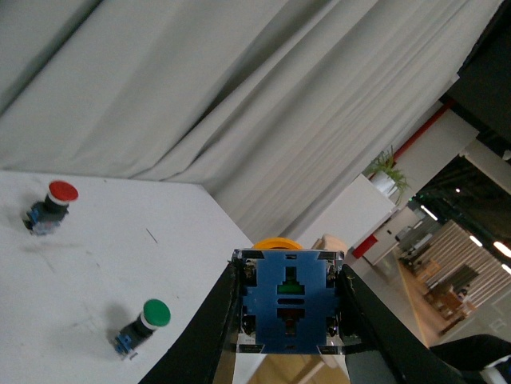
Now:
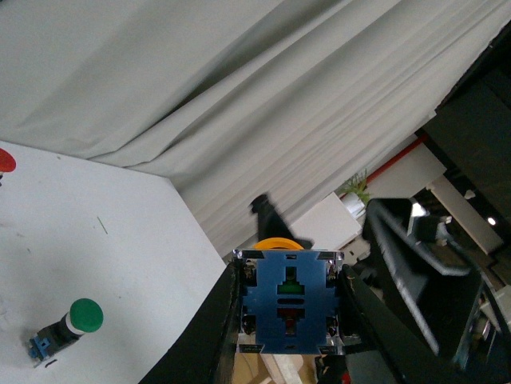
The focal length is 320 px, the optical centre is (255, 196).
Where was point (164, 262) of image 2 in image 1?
[210, 262]
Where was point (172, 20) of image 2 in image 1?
[187, 43]
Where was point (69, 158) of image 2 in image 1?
[114, 179]
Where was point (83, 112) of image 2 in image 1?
[121, 138]
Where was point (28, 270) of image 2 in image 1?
[101, 281]
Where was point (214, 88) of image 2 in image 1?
[232, 95]
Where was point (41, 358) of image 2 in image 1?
[126, 352]
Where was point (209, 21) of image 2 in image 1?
[220, 36]
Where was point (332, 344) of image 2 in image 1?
on the gripper
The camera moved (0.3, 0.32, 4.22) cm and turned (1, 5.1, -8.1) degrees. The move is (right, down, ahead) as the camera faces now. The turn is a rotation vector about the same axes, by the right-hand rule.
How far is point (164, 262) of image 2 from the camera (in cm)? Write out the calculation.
In image 1: (210, 262)
Lens distortion: small
Corrected for the turn = (210, 262) rotated by (-1, -5.1, 8.1) degrees = (171, 260)
Disparity in x = 171 - 164 = 7 px, too small to triangulate
Depth ≈ 65.9 cm
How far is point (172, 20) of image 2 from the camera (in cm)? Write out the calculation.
In image 1: (187, 43)
Lens distortion: small
Corrected for the turn = (187, 43) rotated by (-1, -5.1, 8.1) degrees = (180, 37)
Disparity in y = 37 - 20 = 17 px
Pixels from centre = 37 - 196 = -159 px
Depth = (focal length · move down - pixels from centre · move ahead) / disparity = (320 · 0.32 - (-159) · 4.22) / 17 = (102.4 - (-670.98)) / 17 = 773.38 / 17 = 45.5 cm
